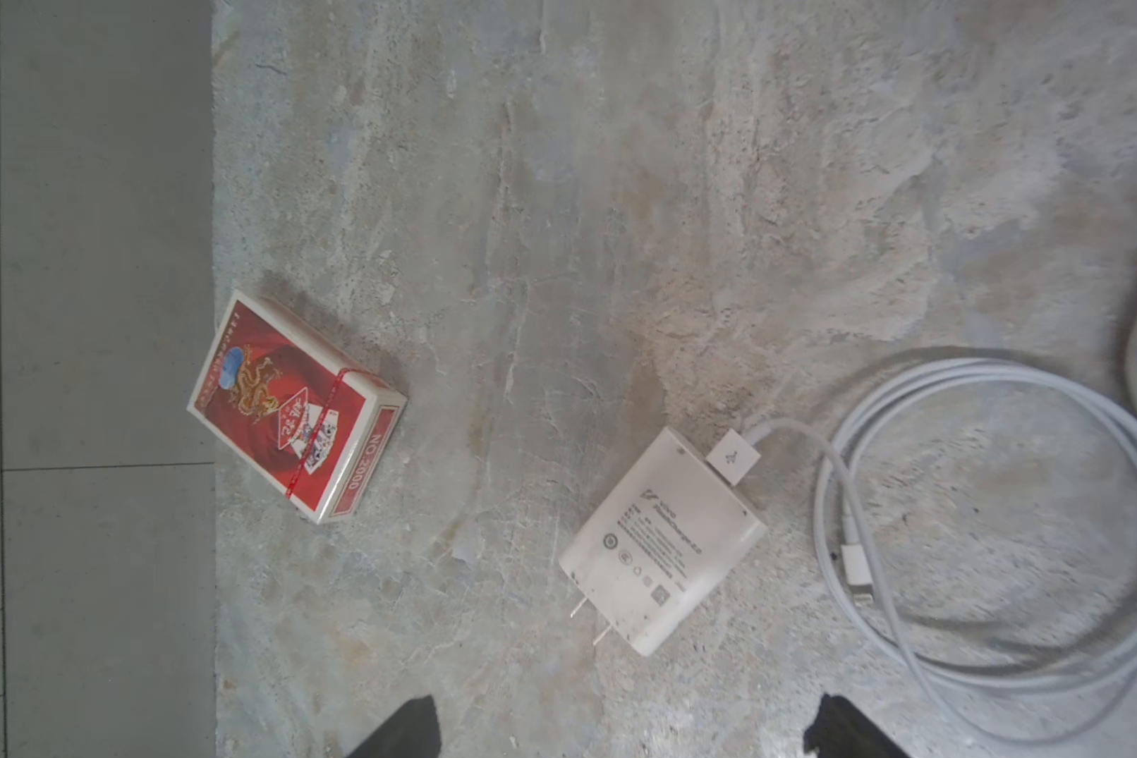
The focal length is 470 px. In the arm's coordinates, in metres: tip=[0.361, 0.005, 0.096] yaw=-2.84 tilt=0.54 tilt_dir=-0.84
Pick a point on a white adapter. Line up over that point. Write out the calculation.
White adapter: pixel (664, 541)
Spot straight below the gripper: (675, 613)
Offset right in the picture: about -0.004 m
Offset up in the picture: about 0.022 m
Picture right, in the arm's axes = (cos(yaw), sin(yaw)) = (cos(-2.84), sin(-2.84)) = (-0.955, -0.297)
Picture up, in the arm's axes = (-sin(yaw), cos(yaw)) = (0.297, -0.955)
Move = offset right * picture right + offset up * picture up = -0.004 * (-0.955, -0.297) + 0.022 * (0.297, -0.955) = (0.010, -0.020) m
Goal = tip + move = (0.361, 0.005) + (0.010, -0.020) = (0.371, -0.015) m
Length of the move = sqrt(0.010^2 + (-0.020)^2) = 0.022 m
Lined up already (within 0.02 m)? 0.022 >= 0.02, so no
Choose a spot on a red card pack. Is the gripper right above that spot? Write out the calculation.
Red card pack: pixel (297, 406)
Spot straight below the gripper: (675, 613)
Offset right in the picture: about -0.159 m
Offset up in the picture: about 0.067 m
Picture right, in the arm's axes = (cos(yaw), sin(yaw)) = (cos(-2.84), sin(-2.84)) = (-0.955, -0.297)
Picture up, in the arm's axes = (-sin(yaw), cos(yaw)) = (0.297, -0.955)
Move = offset right * picture right + offset up * picture up = -0.159 * (-0.955, -0.297) + 0.067 * (0.297, -0.955) = (0.172, -0.017) m
Goal = tip + move = (0.361, 0.005) + (0.172, -0.017) = (0.533, -0.012) m
Length of the move = sqrt(0.172^2 + (-0.017)^2) = 0.173 m
Lined up (within 0.02 m)? 0.173 >= 0.02, so no
